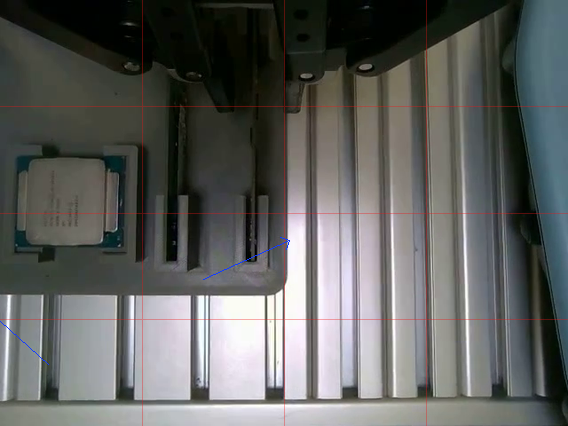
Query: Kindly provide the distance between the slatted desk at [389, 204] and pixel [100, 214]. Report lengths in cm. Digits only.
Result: 14.6
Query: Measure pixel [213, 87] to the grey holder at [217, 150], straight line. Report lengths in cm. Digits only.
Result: 6.1
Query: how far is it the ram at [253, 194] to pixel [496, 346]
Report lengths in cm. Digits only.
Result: 15.4
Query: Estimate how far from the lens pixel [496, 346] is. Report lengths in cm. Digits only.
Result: 18.6
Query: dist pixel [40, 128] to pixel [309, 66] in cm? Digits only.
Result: 15.7
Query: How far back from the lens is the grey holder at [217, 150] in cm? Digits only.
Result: 18.2
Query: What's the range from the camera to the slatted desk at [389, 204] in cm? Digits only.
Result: 18.8
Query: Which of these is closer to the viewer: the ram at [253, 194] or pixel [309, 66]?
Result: pixel [309, 66]
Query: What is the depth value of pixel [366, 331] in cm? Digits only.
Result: 18.5
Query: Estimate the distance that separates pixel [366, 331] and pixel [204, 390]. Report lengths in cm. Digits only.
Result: 9.2
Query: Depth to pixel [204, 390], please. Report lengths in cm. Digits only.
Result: 18.6
